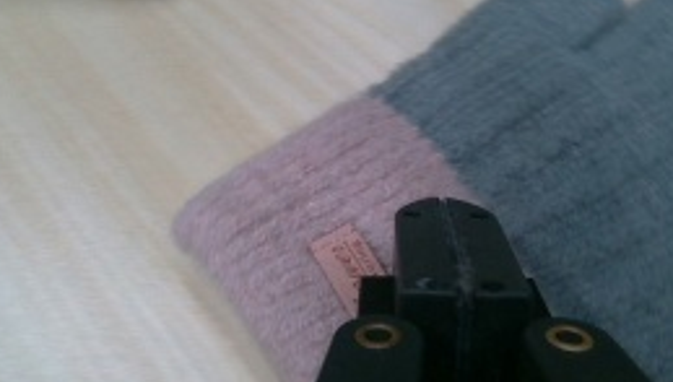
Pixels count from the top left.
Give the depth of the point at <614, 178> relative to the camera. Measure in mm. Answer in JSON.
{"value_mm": 109}
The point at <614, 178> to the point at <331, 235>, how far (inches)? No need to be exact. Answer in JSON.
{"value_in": 2}
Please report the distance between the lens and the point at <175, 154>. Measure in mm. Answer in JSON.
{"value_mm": 144}
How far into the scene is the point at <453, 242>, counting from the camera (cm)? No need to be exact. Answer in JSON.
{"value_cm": 9}
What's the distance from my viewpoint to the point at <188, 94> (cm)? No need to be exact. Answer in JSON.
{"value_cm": 15}
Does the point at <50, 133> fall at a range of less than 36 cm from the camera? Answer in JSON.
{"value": true}
